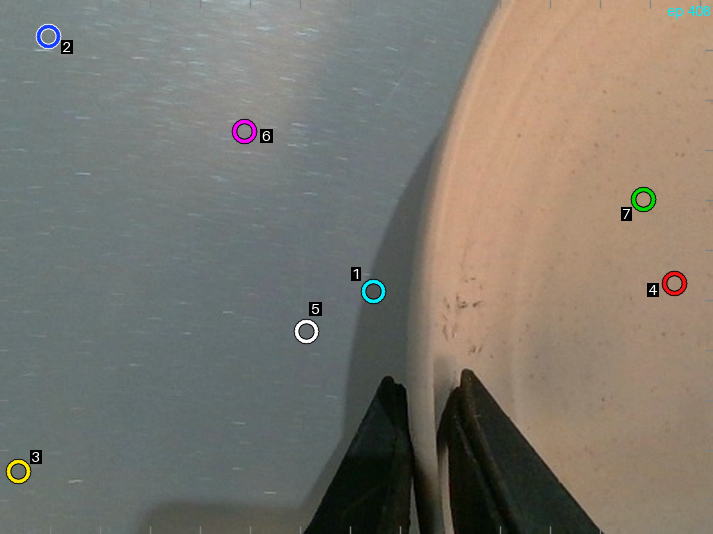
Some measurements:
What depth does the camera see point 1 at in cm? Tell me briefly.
About 13.2 centimeters.
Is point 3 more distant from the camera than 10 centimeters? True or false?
true
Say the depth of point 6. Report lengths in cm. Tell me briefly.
13.0 centimeters, roughly.
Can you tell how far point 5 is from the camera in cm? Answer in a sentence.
It's about 12.9 centimeters away.
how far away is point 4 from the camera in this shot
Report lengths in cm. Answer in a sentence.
I'd say 11.6 centimeters.
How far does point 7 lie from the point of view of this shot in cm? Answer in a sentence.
Point 7 sits about 11.7 centimeters away.
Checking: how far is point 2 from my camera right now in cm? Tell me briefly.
Roughly 12.3 centimeters from the viewpoint.
